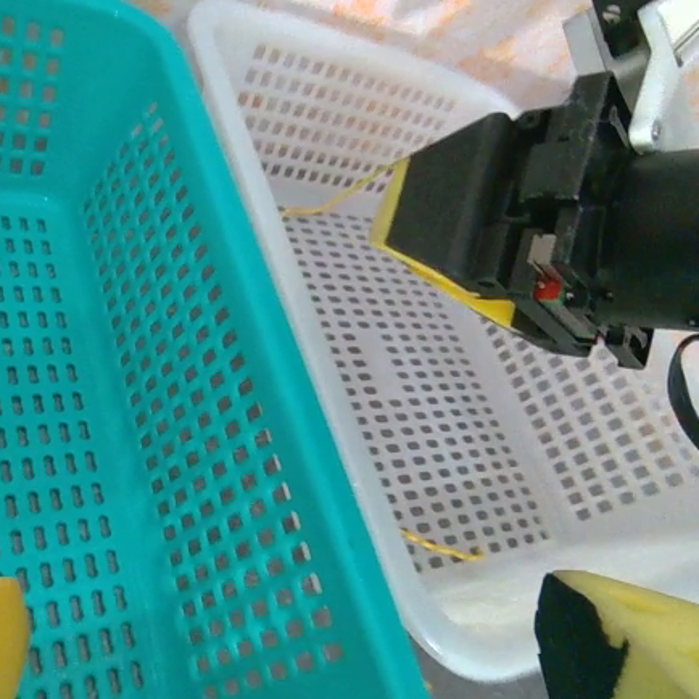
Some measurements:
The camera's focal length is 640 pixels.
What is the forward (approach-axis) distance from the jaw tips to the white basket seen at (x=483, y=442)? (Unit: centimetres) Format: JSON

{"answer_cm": 27.7}

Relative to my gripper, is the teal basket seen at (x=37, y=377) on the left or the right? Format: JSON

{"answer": "left"}

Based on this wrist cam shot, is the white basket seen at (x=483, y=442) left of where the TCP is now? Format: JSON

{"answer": false}

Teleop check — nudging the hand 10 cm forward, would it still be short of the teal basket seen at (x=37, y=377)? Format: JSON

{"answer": true}

